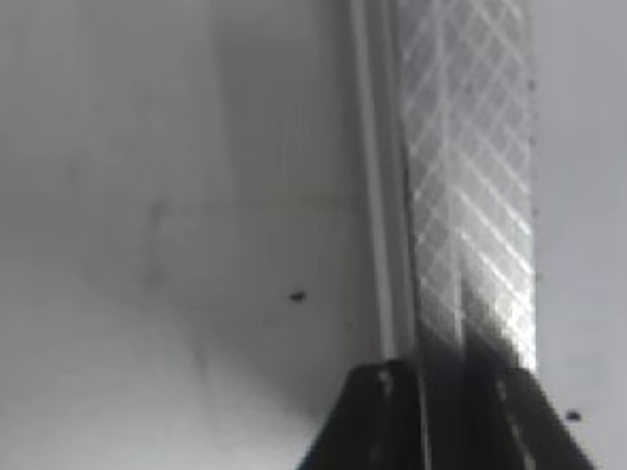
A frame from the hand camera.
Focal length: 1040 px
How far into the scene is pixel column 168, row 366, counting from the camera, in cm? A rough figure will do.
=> 12
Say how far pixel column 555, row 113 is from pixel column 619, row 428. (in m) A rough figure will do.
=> 0.04
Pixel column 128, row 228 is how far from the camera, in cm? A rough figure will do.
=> 12
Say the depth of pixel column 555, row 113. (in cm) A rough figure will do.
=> 11
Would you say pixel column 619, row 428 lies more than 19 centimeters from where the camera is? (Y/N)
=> N
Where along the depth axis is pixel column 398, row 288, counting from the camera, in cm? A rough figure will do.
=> 12
